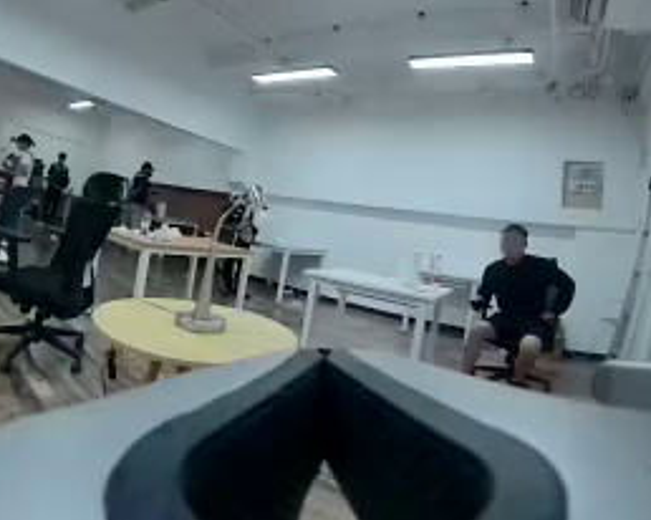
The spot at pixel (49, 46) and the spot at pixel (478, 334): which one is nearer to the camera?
spot at pixel (478, 334)
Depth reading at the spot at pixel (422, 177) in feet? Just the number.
15.4
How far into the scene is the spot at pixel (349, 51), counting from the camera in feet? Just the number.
13.2
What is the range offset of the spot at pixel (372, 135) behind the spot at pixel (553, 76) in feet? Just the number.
5.8
